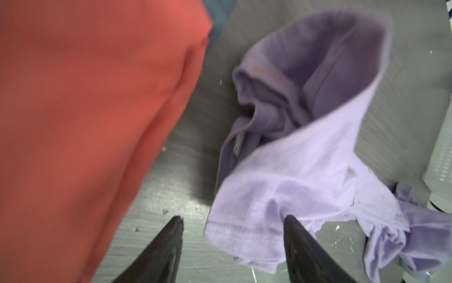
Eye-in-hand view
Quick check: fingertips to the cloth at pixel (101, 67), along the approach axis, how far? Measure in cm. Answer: 1.0 cm
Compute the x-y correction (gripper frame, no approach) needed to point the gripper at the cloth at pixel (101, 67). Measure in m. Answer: 0.054 m left / 0.082 m up
